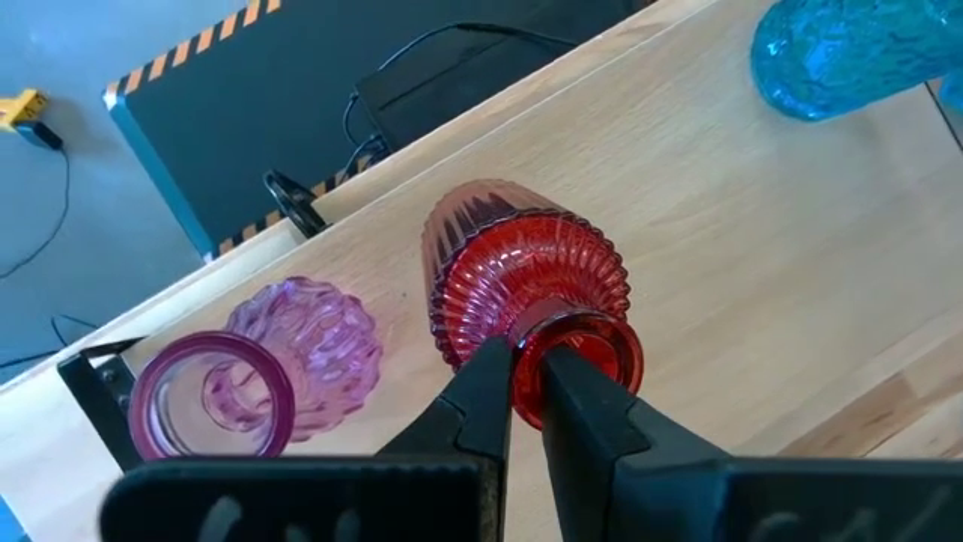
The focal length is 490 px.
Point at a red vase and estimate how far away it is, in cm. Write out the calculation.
Location: (527, 273)
Endpoints: (429, 319), (626, 281)
Apparent size = √((626 − 429)² + (319 − 281)²) = 201 px
True size ≈ 5.1 cm
Depth = focal length × true size ÷ apparent size = 490 × 5.1 ÷ 201 = 12.4 cm
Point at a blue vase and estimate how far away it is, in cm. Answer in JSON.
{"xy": [844, 51], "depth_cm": 19.1}
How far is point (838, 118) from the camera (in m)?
0.243
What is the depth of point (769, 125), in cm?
24.0
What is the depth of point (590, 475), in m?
0.067
